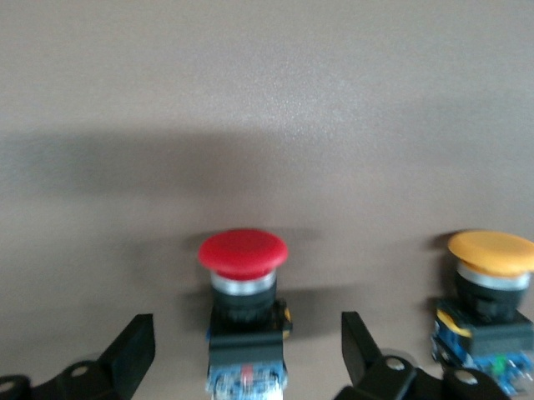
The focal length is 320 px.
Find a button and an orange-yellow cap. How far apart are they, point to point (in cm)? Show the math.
Button: at (243, 254), depth ~ 13.3 cm
Orange-yellow cap: at (490, 254), depth ~ 14.7 cm
Offset in the image plane ~ 11.2 cm
Depth offset = 14.7 - 13.3 = 1.4 cm
Total distance = sqrt(offset in the image plane**2 + depth offset**2) = sqrt(11.2**2 + 1.4**2) = 11.3 cm
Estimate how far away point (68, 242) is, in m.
0.149
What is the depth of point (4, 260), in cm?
14.7
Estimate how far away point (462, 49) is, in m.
0.150
